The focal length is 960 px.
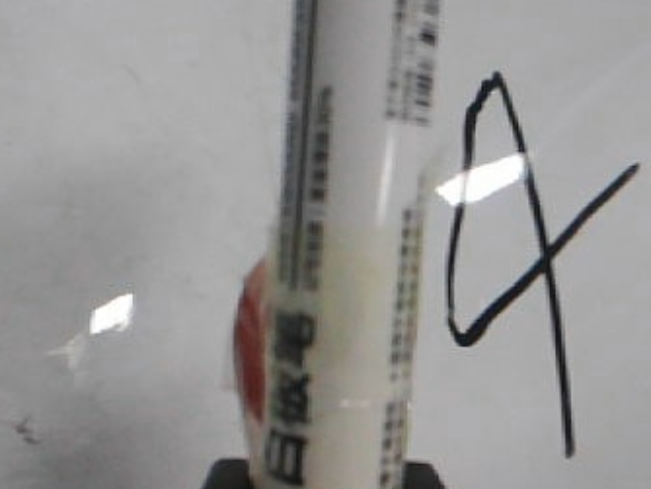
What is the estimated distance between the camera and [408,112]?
9.5 cm

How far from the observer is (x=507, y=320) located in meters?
0.218

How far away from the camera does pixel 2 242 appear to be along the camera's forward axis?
0.153 metres

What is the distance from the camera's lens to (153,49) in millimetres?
166

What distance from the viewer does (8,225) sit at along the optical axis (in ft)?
0.502

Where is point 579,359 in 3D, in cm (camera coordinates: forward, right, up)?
(23.4, 6.2, -2.8)

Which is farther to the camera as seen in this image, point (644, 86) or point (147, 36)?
point (644, 86)

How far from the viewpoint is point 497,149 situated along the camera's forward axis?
8.36 inches

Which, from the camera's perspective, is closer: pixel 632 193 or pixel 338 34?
pixel 338 34

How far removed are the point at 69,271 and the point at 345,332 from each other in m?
0.077

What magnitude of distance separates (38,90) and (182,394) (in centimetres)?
5.7

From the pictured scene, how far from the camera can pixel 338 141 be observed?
0.094 m

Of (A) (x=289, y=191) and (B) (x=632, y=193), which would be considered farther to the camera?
(B) (x=632, y=193)

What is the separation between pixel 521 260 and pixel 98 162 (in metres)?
0.103

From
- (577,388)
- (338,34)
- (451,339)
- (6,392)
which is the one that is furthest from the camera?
(577,388)

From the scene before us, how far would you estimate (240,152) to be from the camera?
0.175 meters

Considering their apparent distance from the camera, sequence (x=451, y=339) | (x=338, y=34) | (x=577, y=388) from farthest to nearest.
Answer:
(x=577, y=388) > (x=451, y=339) > (x=338, y=34)

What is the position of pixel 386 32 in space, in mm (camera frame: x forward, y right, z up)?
(93, 6, 20)

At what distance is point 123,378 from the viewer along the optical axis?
0.535 feet

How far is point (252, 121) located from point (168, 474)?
0.065 metres

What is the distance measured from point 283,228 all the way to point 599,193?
153 millimetres

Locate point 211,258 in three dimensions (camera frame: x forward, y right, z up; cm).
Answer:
(17.2, -2.0, -0.2)

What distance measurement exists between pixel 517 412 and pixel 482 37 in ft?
0.277
